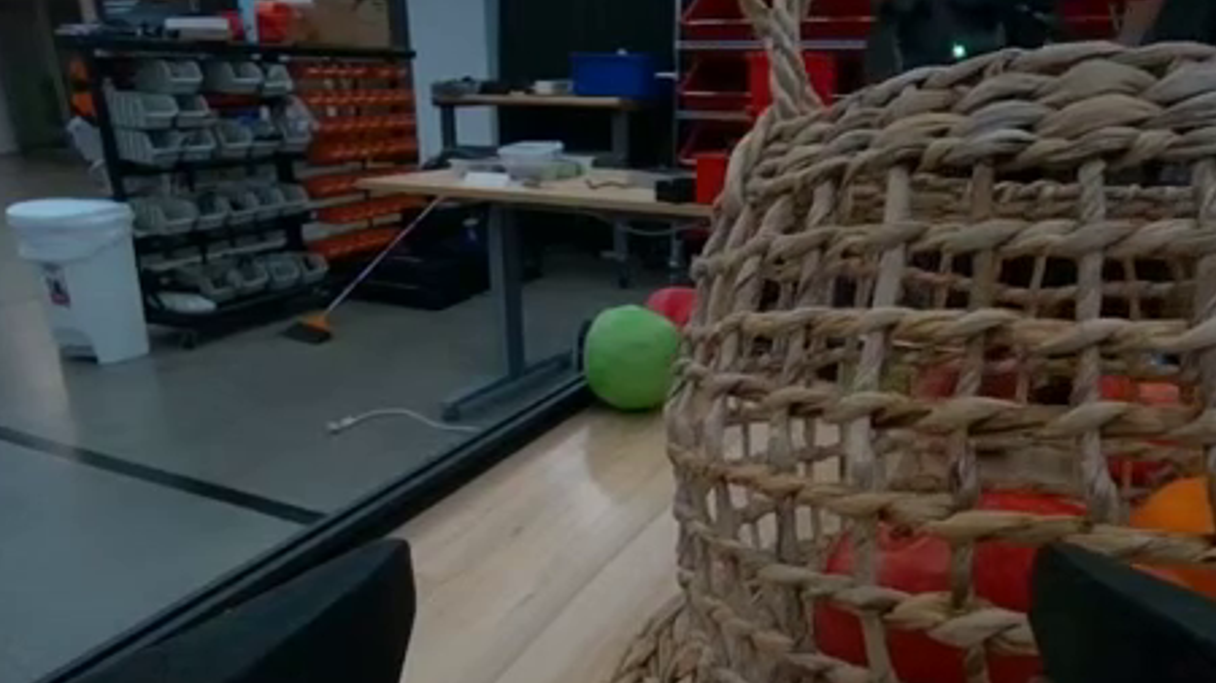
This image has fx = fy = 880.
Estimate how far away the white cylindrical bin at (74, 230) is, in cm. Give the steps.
Real span ~ 51.3 cm
Edge pixels: (67, 201), (87, 354)
Span in pixels = sqrt((87 - 67)**2 + (354 - 201)**2) = 154 px
Distance from the camera = focal length * real span / span in pixels = 880 * 51.3 / 154 = 293.1 cm
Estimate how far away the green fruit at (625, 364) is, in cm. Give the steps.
Real span ~ 7.3 cm
Edge pixels: (612, 406), (644, 309)
Span in pixels = sqrt((644 - 612)**2 + (406 - 309)**2) = 102 px
Distance from the camera = focal length * real span / span in pixels = 880 * 7.3 / 102 = 63.0 cm
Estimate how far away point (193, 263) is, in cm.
332.3
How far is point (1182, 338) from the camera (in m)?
0.143
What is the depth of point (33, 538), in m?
2.003
